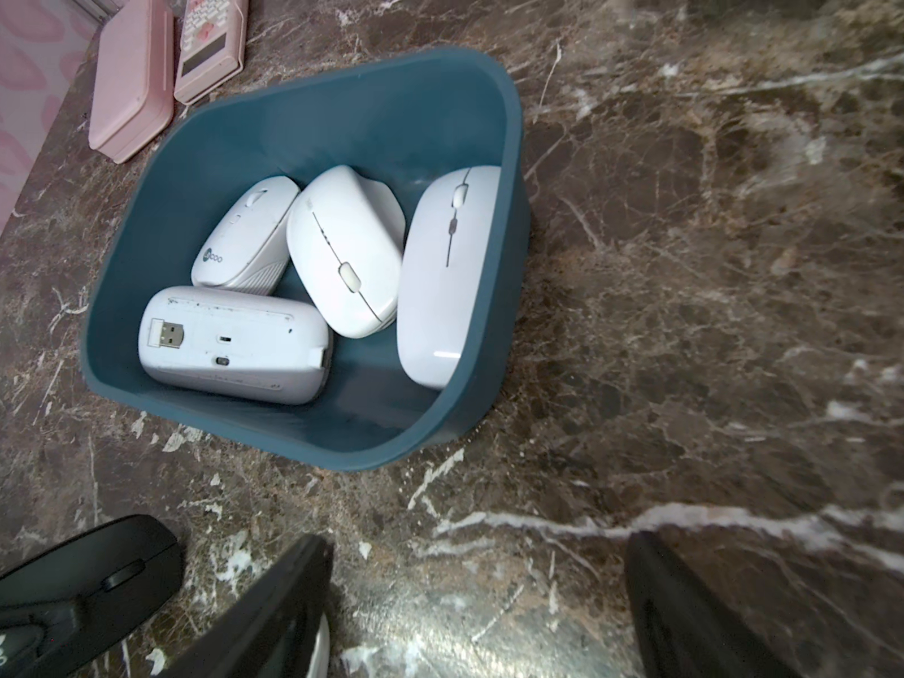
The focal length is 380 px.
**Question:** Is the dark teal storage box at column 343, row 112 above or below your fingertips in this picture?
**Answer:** In the picture, the dark teal storage box at column 343, row 112 is above the fingertips.

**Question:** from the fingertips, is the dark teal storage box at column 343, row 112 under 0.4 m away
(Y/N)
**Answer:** Y

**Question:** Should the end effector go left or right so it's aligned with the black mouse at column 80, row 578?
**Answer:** Left, judging by the image.

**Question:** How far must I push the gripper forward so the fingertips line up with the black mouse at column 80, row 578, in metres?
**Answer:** 0.053 m forward.

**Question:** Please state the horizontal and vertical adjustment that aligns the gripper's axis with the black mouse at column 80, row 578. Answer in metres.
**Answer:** You'd move 0.193 m left and 0.093 m down.

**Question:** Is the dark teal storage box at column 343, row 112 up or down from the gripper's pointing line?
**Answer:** Move up.

